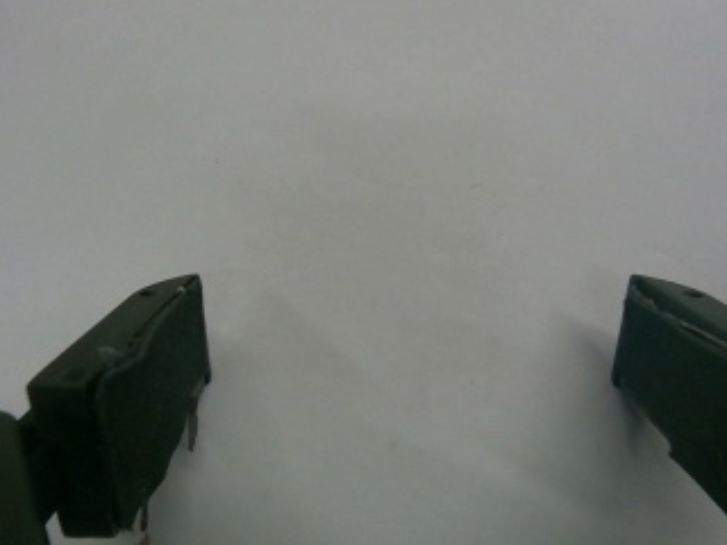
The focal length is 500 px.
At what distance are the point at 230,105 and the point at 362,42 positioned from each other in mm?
46

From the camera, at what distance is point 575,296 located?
11.0cm

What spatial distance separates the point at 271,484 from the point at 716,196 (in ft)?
0.412

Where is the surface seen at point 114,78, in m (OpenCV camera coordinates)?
(-0.073, -0.057, 0.145)

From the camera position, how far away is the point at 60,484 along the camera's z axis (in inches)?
2.41

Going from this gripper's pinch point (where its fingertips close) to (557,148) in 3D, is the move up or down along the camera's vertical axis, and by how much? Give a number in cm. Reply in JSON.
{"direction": "up", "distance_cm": 3.9}

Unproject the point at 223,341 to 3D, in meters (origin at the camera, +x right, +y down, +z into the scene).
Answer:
(-0.030, 0.015, 0.108)

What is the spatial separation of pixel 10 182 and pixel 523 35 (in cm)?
15.2

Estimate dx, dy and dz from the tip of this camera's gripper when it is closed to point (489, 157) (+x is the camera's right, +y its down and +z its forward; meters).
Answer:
(0.023, -0.037, 0.017)

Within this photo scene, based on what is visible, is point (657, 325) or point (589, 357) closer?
point (657, 325)

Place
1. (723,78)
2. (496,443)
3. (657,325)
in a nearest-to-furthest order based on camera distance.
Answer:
(657,325) < (496,443) < (723,78)

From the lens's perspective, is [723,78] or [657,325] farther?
[723,78]

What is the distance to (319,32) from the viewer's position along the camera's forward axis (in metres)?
0.153

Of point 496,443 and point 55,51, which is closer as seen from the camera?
point 496,443

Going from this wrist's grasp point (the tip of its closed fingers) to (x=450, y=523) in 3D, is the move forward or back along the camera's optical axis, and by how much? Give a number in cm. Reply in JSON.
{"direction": "back", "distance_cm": 2.2}

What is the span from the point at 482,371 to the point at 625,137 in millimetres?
79

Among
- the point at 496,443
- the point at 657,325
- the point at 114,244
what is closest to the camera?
the point at 657,325

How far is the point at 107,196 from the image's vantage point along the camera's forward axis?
0.126m

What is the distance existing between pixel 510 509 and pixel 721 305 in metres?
0.050

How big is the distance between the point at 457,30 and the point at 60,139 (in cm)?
12.0

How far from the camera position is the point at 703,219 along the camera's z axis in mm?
119

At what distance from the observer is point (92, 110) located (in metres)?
0.140

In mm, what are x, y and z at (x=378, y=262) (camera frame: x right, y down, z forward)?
(4, -2, 115)

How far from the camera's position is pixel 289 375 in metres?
0.104

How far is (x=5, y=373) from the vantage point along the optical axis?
0.105 meters

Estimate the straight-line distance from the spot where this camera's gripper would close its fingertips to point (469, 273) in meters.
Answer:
0.015

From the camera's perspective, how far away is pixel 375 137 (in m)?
0.133
